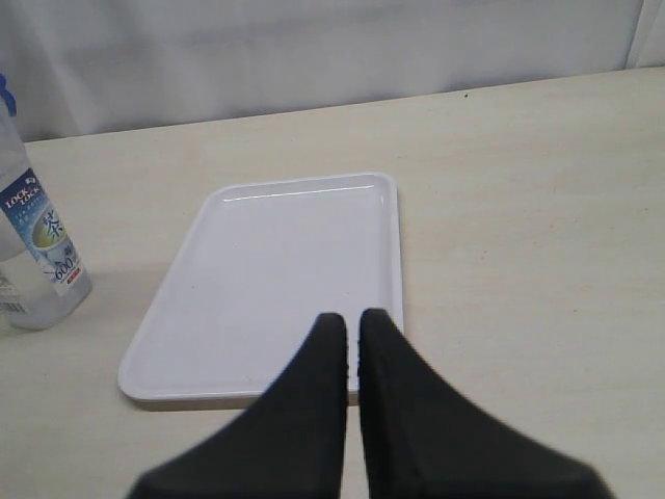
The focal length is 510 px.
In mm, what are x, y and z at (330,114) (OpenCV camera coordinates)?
(0, -154, 694)

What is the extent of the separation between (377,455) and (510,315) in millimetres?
303

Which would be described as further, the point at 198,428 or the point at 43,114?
the point at 43,114

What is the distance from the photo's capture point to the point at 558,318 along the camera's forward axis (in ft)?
1.16

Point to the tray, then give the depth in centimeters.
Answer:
[281,270], 43.4 centimeters

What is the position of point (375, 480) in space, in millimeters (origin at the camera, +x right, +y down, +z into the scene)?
(8, 44, 89)

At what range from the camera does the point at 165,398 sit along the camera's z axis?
337mm

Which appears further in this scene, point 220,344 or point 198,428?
point 220,344

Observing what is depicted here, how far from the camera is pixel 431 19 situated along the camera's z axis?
64.3 centimetres

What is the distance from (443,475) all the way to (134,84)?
0.74 metres

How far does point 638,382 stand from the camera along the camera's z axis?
30.7cm

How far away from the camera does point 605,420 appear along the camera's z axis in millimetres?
291

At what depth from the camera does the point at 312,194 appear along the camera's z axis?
20.71 inches

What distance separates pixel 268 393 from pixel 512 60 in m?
0.69

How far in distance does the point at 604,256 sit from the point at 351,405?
0.23 m

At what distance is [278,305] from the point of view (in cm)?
40.1

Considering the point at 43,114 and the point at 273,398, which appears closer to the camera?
the point at 273,398

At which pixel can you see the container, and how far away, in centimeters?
(31, 250), 38.1 centimeters

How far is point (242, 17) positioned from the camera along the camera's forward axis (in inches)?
25.36
